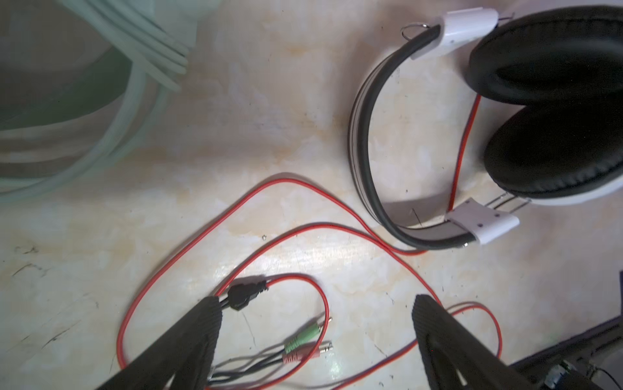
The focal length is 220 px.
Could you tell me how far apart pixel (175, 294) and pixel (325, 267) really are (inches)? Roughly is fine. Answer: 5in
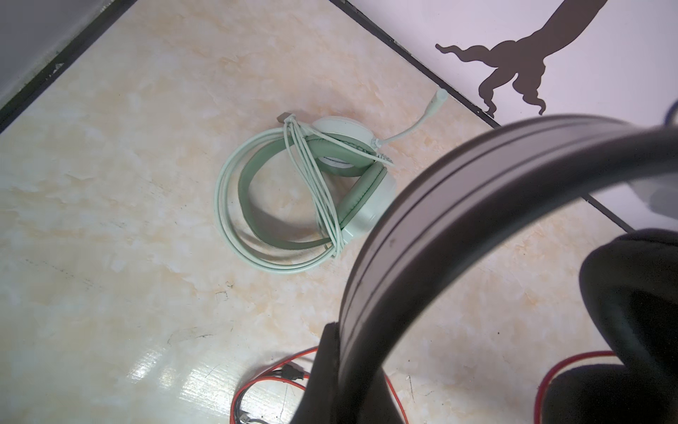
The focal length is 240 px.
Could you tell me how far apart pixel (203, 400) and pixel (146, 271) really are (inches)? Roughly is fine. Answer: 6in
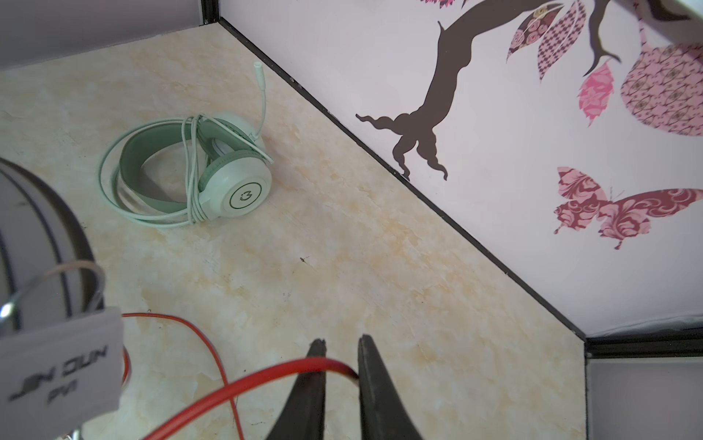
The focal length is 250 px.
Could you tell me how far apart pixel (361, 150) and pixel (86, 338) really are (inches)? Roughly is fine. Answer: 21in
